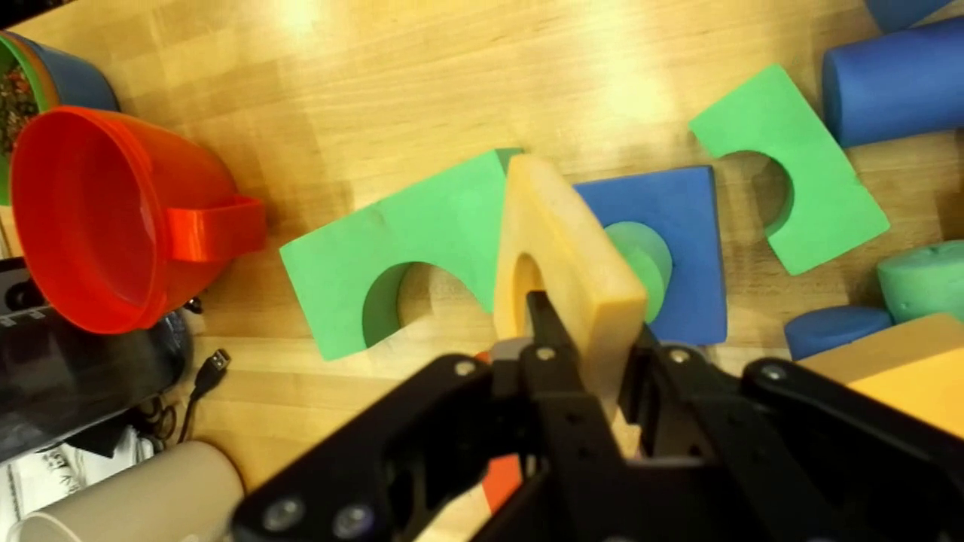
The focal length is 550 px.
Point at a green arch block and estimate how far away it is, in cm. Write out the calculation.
Pixel: (761, 121)
Edges: (733, 91), (843, 253)
Apparent size = √((843 − 733)² + (253 − 91)²) = 196 px
Real size ≈ 7.4 cm
Distance from the camera = focal length × real size / apparent size = 550 × 7.4 / 196 = 20.8 cm
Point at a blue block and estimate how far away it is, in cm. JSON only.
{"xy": [822, 330], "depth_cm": 22.0}
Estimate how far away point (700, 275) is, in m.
0.231
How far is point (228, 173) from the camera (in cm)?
37.8
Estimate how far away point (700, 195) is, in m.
0.227
